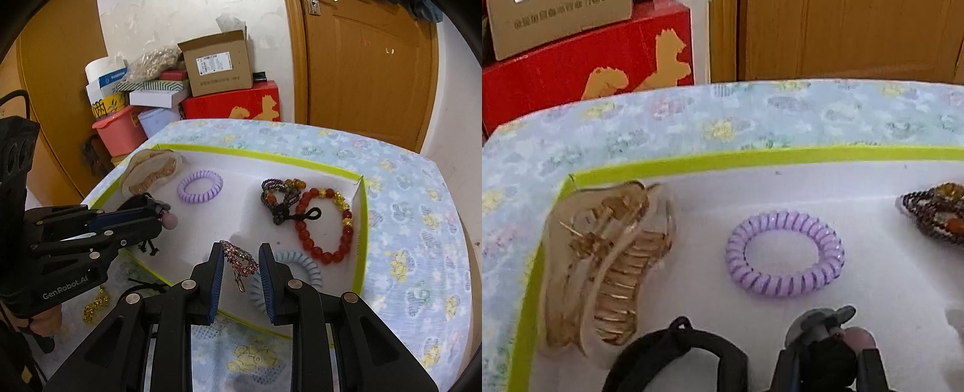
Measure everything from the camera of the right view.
Q1. The point at (963, 189) is how far from the camera in millimeters? Digits only.
A1. 206

Q2. Could you estimate how far the pink bead @ (863, 341) is from the camera in millimeters? Digits only.
A2. 112

Q3. Does the green-rimmed white tray @ (524, 331) fall at a range of less than 60 mm from the camera? Return a boolean.
A3. False

Q4. Less than 470 mm between the lens and the point at (833, 23)? Return a boolean.
A4. False

